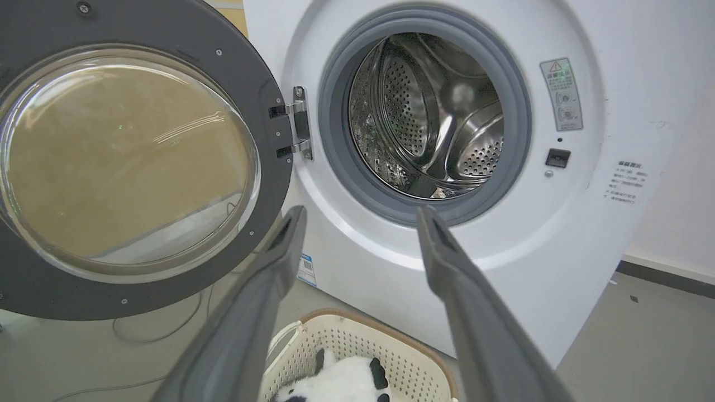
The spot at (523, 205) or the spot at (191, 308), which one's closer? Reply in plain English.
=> The spot at (523, 205) is closer.
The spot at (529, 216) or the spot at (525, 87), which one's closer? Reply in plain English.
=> The spot at (525, 87) is closer.
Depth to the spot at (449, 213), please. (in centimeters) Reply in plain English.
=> I'd say 44.8 cm.
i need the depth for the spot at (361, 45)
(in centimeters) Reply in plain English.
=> I'd say 40.5 cm.
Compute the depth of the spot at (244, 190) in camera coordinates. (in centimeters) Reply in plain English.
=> 43.5 cm from the camera.
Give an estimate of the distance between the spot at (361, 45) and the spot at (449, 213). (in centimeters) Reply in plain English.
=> Just about 29.2 cm.
